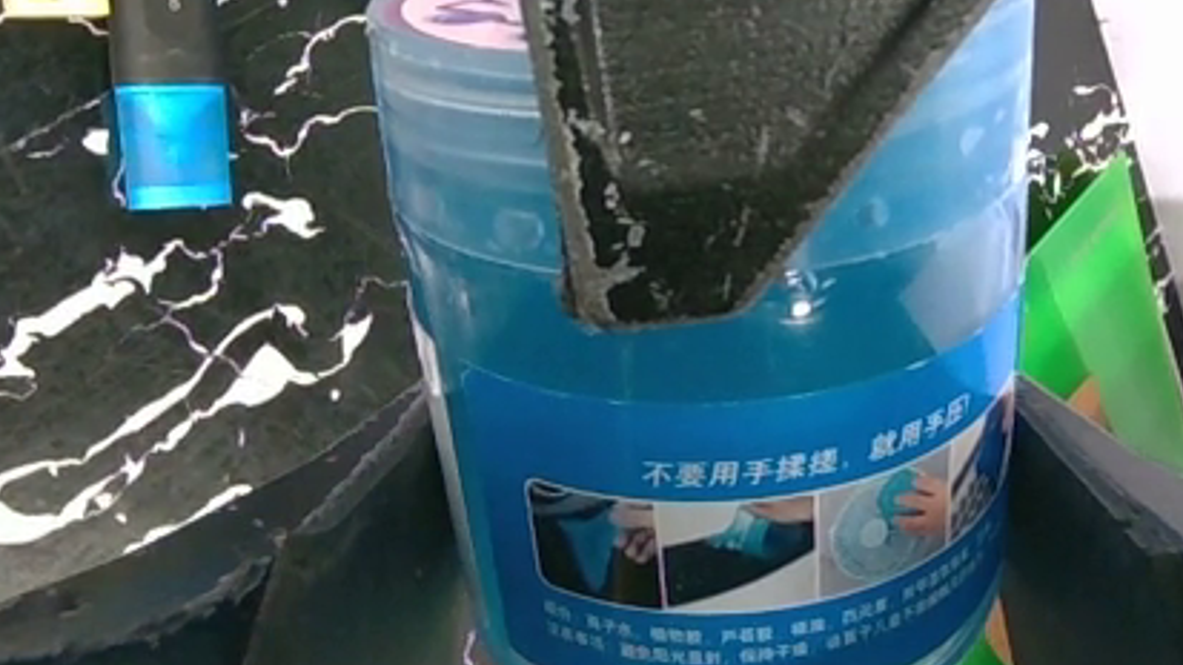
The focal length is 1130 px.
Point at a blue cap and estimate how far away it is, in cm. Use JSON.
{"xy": [176, 150], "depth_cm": 29.5}
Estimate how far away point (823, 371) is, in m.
0.093
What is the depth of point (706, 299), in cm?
8.3
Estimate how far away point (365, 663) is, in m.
0.097
